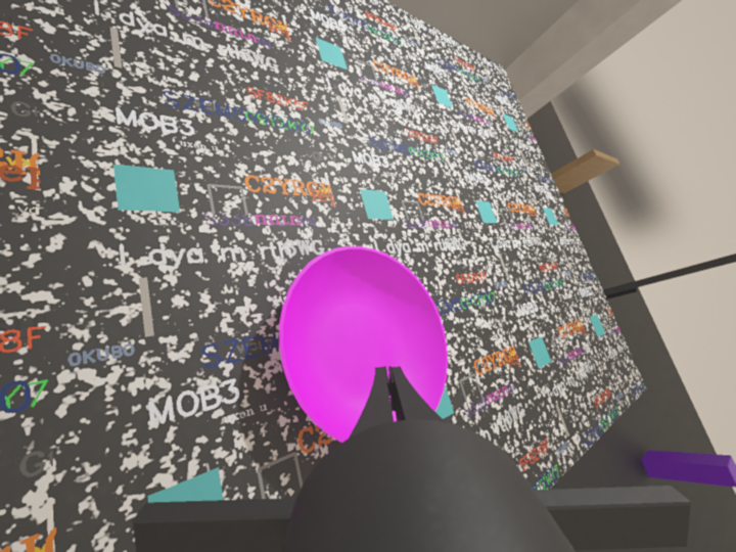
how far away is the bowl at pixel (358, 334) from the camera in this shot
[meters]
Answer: 0.326 m.
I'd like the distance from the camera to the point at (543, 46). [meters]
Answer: 1.657 m.
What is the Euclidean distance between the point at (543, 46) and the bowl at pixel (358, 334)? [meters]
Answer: 2.019 m.
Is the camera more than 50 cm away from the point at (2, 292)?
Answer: Nope.
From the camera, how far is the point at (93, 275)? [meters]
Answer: 0.227 m.
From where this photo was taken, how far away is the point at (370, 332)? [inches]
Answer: 13.2 in.
